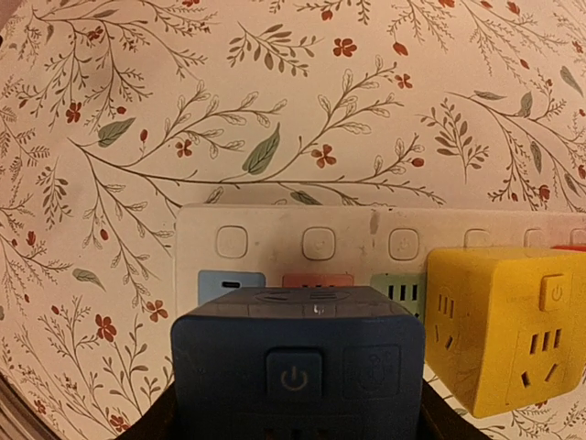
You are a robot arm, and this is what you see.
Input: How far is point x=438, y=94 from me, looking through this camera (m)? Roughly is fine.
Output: 0.18 m
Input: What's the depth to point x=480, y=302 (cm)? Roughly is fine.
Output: 9 cm
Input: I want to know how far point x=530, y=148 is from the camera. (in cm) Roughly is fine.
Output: 18 cm
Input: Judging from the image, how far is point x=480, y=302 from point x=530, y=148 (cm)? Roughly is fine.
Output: 16 cm
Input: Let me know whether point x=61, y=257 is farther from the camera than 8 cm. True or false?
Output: true
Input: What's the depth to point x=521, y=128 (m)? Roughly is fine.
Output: 0.18 m
